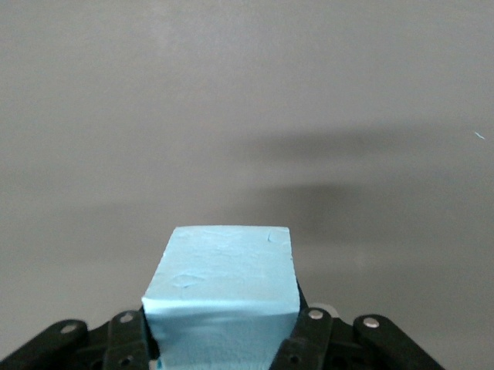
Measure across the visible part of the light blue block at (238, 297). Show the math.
Real size: about 5.9 cm
Edges: (143, 297), (299, 297)
Size in the image = 299 - 143 = 156 px
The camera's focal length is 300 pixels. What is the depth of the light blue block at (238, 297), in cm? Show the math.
Distance = focal length * real size / size in the image = 300 * 5.9 / 156 = 11.3 cm
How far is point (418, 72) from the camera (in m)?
0.318
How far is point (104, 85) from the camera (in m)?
0.330
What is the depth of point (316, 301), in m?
0.427
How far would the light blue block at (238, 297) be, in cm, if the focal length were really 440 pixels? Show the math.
Distance = focal length * real size / size in the image = 440 * 5.9 / 156 = 16.6 cm
